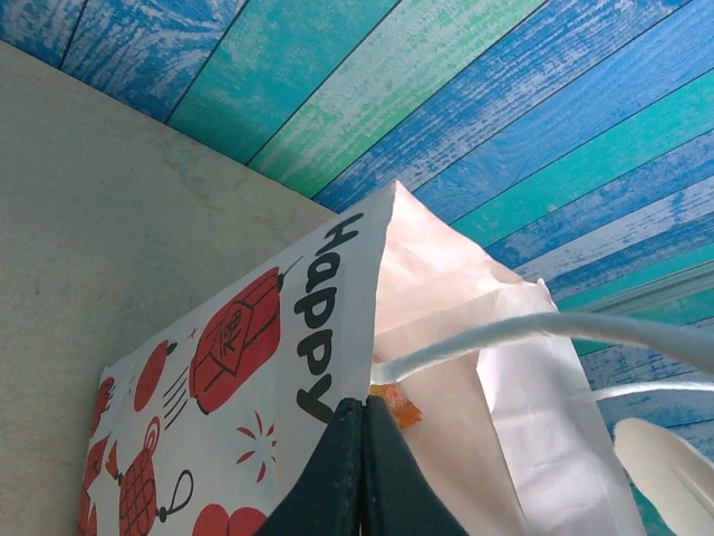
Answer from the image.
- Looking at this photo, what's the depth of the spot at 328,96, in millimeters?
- 435 millimeters
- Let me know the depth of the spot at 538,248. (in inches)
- 27.6 inches
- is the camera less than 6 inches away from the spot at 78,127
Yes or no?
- No
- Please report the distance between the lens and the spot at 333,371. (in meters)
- 0.111 meters
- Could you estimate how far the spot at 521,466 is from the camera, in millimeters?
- 218 millimeters
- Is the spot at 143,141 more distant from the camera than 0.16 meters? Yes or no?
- Yes
